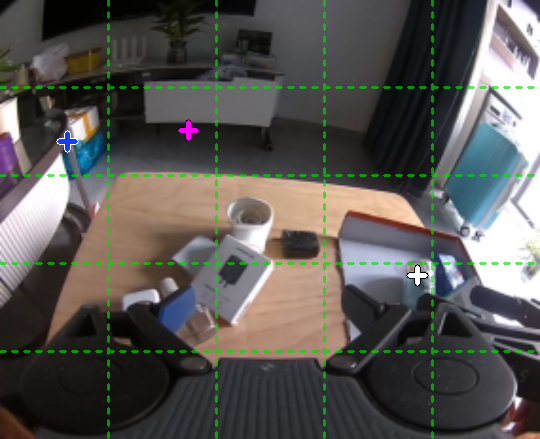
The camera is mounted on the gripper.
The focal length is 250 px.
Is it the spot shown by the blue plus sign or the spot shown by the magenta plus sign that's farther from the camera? spot shown by the magenta plus sign
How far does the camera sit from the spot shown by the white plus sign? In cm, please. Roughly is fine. 28
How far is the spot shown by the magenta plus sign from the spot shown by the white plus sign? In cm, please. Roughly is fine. 145
